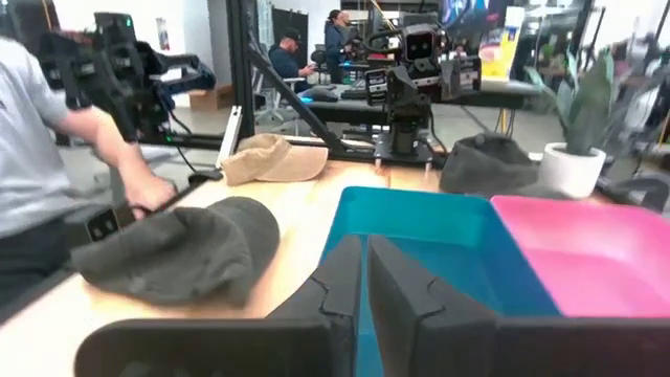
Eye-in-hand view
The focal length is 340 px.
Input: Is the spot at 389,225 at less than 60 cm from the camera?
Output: yes
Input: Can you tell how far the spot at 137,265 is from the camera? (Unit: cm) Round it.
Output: 36 cm
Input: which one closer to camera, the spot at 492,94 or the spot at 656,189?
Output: the spot at 656,189
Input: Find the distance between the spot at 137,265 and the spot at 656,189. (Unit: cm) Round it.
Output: 80 cm
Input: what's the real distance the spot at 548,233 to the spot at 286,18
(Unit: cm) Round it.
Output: 366 cm
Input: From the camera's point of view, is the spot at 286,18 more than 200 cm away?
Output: yes
